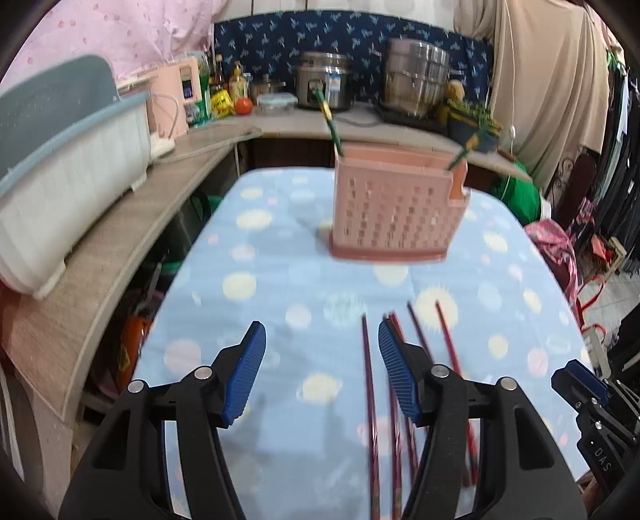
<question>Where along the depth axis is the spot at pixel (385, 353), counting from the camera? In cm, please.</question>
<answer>11.0 cm</answer>
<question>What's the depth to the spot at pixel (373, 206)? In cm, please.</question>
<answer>28.4 cm</answer>
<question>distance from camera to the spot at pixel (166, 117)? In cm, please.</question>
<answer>50.4 cm</answer>
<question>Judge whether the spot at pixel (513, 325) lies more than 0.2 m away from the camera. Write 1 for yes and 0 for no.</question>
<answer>1</answer>
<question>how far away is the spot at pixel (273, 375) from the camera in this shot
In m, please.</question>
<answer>0.227 m</answer>
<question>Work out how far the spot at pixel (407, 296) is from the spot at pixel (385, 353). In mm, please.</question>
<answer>207 mm</answer>
